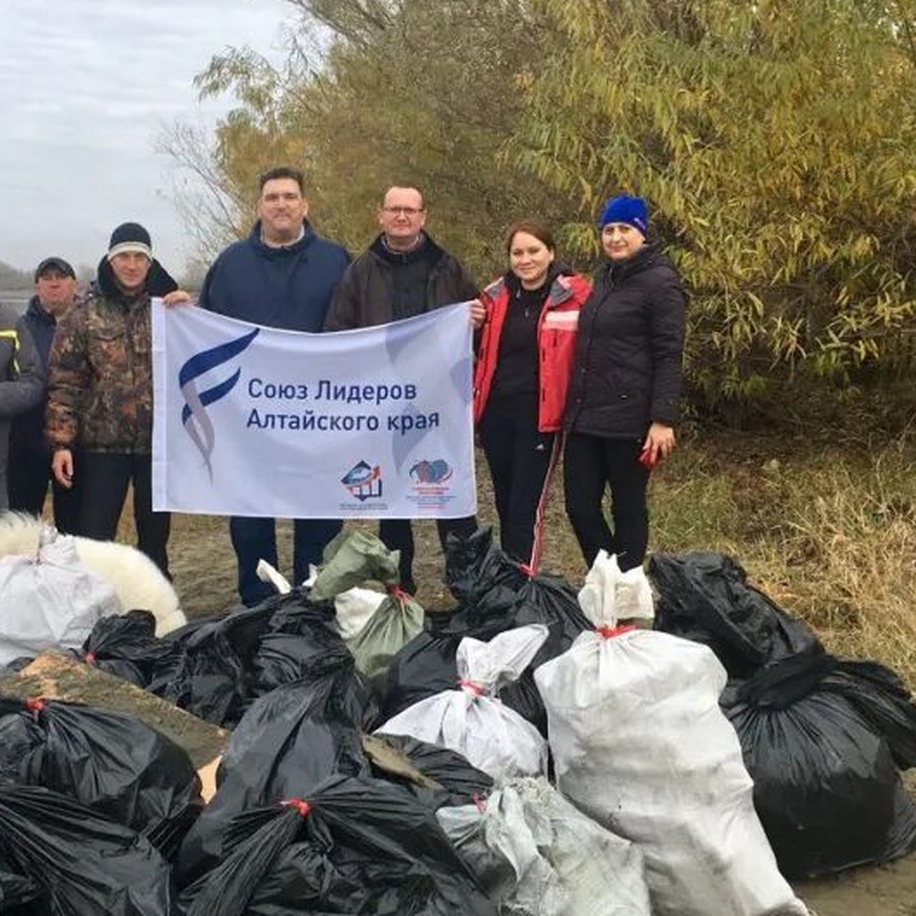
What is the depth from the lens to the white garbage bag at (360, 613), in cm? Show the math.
Opposite edges: (384, 590), (345, 640)
Real size across the view ≈ 21.0 cm
Apparent size = sqrt((384 - 345)^2 + (640 - 590)^2) = 63 px
Focal length ≈ 1360 px
Distance from the camera = focal length * real size / apparent size = 1360 * 21.0 / 63 = 453.3 cm
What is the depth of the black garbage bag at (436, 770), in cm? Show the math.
Opposite edges: (363, 736), (484, 798)
Real size across the view ≈ 34.4 cm
Apparent size = sqrt((484 - 363)^2 + (798 - 736)^2) = 136 px
Distance from the camera = focal length * real size / apparent size = 1360 * 34.4 / 136 = 344.0 cm
